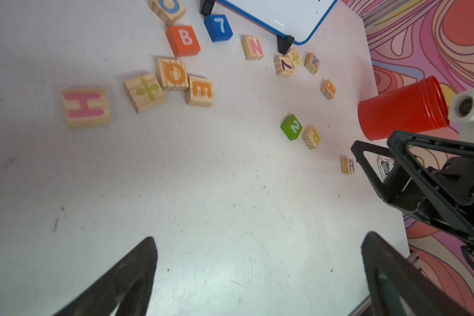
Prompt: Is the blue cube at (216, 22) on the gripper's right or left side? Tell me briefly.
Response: Left.

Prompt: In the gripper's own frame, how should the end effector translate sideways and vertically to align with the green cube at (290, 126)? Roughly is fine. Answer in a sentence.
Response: Shift 7 centimetres right and 4 centimetres down.

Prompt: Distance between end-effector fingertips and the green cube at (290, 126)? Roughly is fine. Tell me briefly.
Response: About 25 centimetres.

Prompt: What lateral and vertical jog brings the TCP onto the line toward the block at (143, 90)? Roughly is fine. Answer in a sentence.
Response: Translate 11 centimetres left and 4 centimetres up.

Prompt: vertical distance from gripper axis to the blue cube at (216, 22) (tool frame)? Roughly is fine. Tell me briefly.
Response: Around 10 centimetres up, I think.

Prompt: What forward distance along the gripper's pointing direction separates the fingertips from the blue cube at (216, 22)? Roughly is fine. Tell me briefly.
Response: 24 centimetres more.

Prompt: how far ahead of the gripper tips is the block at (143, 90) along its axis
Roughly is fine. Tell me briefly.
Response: 13 centimetres forward.

